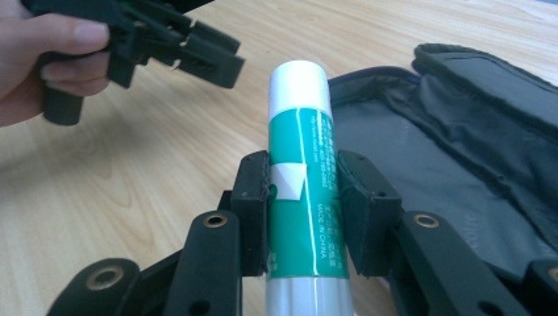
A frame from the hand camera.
Q1. Where along the depth axis is the spot at 203,146, counting from the camera? Answer in a sentence.
A1. The z-distance from the camera to the spot at 203,146 is 24.2 cm.

Q2. How much more remote from the camera is the spot at 234,148 than the spot at 98,61? Answer in a sentence.
A2. Along the optical axis, the spot at 234,148 lies beyond the spot at 98,61 by 5.7 cm.

Q3. Depth check: which is nearer the camera, the spot at 136,73 or the spot at 215,36? Answer in a sentence.
A3. Between the spot at 215,36 and the spot at 136,73, the nearer to the camera turns out to be the spot at 215,36.

